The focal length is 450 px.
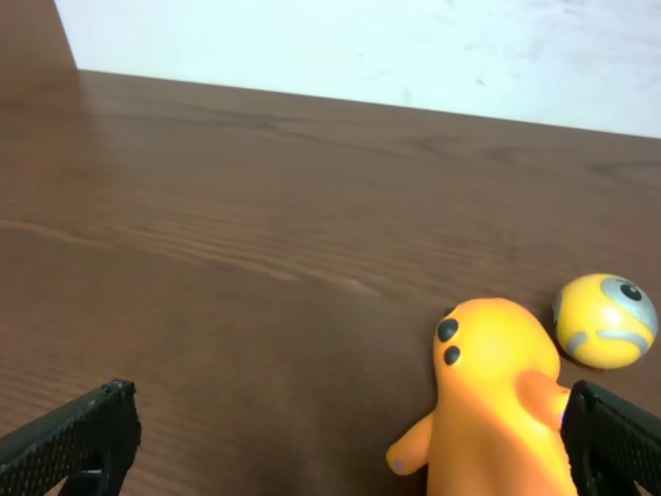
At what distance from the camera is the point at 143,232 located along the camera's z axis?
382 mm

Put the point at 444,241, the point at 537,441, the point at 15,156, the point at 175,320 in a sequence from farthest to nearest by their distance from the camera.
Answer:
the point at 15,156 → the point at 444,241 → the point at 175,320 → the point at 537,441

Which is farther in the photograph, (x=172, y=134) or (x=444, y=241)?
(x=172, y=134)

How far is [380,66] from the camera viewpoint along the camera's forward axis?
1.868 feet

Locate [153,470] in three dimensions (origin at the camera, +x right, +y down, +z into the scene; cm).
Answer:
(-9.1, 11.4, 23.0)

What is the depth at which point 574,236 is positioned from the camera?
384 millimetres

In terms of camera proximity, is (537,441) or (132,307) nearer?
(537,441)

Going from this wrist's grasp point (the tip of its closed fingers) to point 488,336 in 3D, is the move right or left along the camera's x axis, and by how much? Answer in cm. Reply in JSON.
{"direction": "right", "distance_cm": 7.6}

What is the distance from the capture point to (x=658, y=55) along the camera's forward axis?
483 mm

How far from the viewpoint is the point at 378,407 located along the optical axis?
259 mm

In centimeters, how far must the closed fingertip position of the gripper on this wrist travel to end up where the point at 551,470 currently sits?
12.4

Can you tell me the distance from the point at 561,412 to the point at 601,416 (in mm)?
106

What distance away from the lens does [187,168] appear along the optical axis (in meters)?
0.46

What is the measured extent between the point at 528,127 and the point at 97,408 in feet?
1.91

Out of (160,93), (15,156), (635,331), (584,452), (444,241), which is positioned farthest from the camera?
(160,93)

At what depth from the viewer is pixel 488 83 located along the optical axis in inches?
21.59

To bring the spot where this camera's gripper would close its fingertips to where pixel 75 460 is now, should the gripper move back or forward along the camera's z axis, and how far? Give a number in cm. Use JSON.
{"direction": "back", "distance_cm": 1.7}

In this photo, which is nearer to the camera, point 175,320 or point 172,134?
point 175,320

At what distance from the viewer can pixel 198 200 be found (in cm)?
41.9

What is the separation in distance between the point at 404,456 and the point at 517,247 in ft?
0.71

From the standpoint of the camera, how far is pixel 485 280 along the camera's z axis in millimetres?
341

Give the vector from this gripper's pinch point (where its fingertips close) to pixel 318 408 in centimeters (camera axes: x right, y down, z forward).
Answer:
(-0.9, 5.9, 16.3)

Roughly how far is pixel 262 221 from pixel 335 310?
12.2 centimetres

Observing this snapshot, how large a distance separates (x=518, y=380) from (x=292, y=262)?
0.656 feet

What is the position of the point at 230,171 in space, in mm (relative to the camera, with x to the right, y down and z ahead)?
(-101, -78, 460)

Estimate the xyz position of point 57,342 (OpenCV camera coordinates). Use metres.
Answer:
(-0.176, 0.061, 0.292)

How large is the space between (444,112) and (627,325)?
40.3 cm
